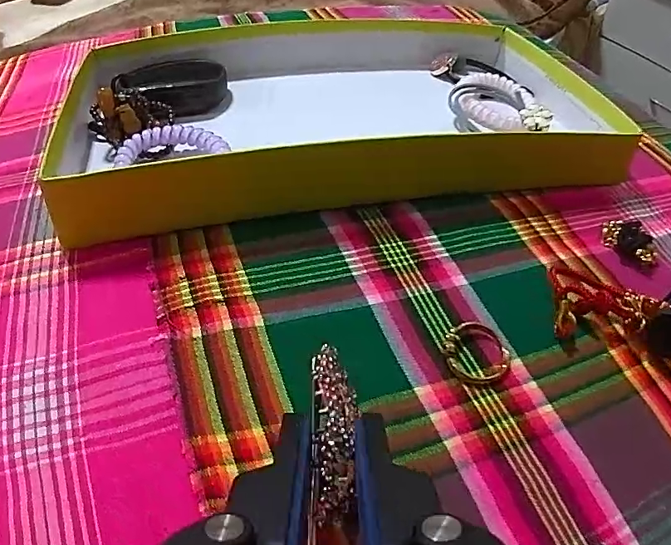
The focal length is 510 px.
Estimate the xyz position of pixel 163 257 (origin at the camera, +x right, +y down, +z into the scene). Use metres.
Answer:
(-0.065, -0.006, 0.186)

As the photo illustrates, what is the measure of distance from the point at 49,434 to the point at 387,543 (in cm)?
11.1

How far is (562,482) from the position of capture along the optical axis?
0.429ft

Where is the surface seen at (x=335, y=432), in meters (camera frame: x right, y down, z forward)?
(0.000, 0.040, 0.125)

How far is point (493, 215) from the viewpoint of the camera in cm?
21.6

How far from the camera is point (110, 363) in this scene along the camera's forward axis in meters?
0.151

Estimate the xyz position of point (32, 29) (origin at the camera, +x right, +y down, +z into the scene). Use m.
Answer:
(-0.422, -0.346, 0.565)

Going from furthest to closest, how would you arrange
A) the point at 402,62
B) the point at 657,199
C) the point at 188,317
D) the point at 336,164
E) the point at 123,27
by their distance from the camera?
the point at 123,27 > the point at 402,62 > the point at 657,199 > the point at 336,164 > the point at 188,317

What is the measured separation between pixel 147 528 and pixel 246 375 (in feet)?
0.183

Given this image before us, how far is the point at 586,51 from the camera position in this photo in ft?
2.749

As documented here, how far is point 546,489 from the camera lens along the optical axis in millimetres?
129

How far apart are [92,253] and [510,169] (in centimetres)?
18.3

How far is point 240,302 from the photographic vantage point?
173 millimetres

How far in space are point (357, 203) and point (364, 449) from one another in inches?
5.12

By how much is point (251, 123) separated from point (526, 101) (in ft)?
0.540

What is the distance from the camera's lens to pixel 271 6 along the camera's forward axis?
63.3 cm

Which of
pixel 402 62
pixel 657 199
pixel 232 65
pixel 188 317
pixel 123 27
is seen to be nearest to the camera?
pixel 188 317

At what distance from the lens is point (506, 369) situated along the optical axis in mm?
158

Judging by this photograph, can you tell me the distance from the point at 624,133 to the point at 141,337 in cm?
23.8

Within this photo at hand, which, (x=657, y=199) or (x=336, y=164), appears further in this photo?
(x=657, y=199)

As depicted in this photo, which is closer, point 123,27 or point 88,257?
point 88,257

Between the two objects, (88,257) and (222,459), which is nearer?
(222,459)

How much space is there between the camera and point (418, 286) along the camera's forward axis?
0.184 meters
